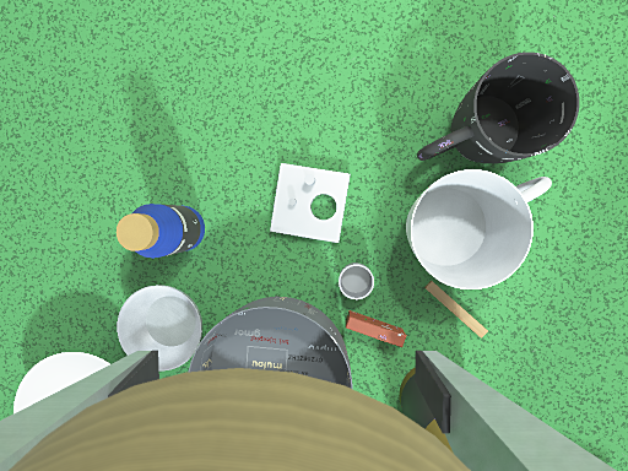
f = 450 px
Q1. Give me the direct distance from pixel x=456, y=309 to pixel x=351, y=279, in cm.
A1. 10.9 cm

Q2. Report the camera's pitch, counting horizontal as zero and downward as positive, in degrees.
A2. 86°

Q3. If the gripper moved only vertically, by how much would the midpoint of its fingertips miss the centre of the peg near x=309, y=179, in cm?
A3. 9.0 cm

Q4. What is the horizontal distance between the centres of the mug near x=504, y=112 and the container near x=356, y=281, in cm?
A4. 19.5 cm

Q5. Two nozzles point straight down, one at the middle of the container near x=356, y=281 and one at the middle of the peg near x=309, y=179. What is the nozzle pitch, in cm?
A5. 10.8 cm

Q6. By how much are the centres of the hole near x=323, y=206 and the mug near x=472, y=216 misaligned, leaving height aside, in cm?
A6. 12.4 cm

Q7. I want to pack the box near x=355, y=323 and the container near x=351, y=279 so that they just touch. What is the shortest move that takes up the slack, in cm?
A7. 1.7 cm

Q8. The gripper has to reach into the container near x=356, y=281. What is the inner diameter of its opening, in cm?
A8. 3.1 cm

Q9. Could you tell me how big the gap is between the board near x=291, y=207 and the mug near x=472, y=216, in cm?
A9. 6.2 cm

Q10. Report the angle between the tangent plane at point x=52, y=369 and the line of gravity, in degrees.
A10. 41°

